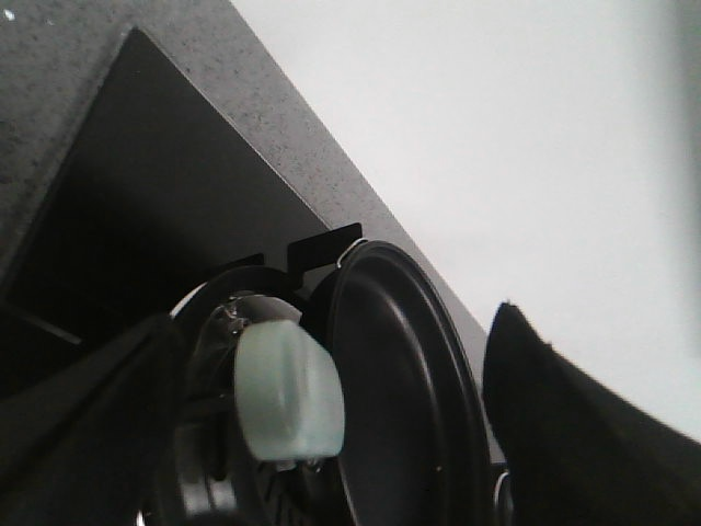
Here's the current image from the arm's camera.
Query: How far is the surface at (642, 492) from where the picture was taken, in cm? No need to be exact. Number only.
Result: 7
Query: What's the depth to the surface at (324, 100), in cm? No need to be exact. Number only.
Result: 44
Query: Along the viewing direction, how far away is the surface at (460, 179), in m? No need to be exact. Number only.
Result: 0.50
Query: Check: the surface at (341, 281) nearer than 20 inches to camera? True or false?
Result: True
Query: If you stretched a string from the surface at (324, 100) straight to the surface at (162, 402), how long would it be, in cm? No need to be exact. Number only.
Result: 37
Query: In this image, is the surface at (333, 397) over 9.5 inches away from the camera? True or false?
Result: False
